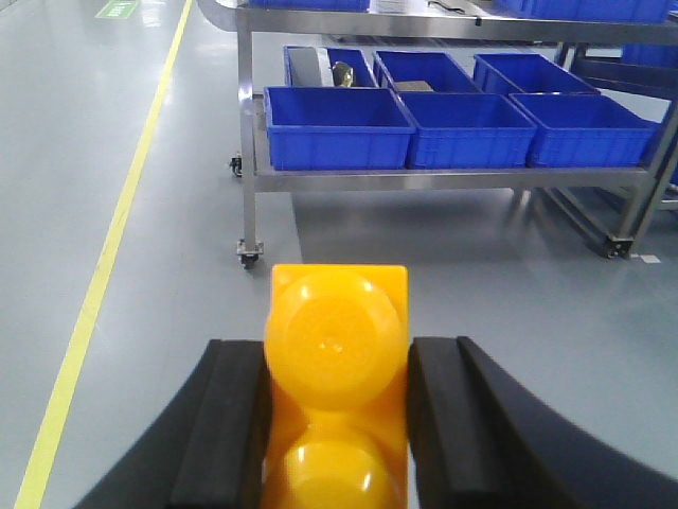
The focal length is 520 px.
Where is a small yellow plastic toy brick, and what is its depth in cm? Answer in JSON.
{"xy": [335, 347], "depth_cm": 10.0}
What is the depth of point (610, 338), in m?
1.678
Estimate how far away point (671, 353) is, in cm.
164.2
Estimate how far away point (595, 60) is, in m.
2.191
